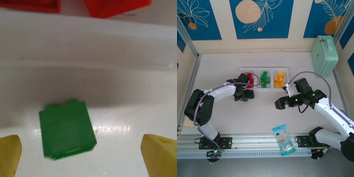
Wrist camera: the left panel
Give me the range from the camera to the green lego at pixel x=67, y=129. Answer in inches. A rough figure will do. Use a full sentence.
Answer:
The green lego at pixel x=67, y=129 appears at a camera distance of 4 inches.
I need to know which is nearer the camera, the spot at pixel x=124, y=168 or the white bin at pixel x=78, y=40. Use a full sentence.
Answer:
Of the two, the spot at pixel x=124, y=168 and the white bin at pixel x=78, y=40, the one nearest the camera is the white bin at pixel x=78, y=40.
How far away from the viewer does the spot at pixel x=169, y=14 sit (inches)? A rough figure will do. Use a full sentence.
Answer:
The z-distance from the camera to the spot at pixel x=169, y=14 is 4 inches.
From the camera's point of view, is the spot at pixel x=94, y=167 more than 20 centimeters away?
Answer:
No.
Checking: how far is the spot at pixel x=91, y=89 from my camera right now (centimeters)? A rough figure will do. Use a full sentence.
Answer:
From where the picture was taken, the spot at pixel x=91, y=89 is about 11 centimeters away.
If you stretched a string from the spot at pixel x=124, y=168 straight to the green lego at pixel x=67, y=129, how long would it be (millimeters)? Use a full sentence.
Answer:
The spot at pixel x=124, y=168 and the green lego at pixel x=67, y=129 are 83 millimeters apart.
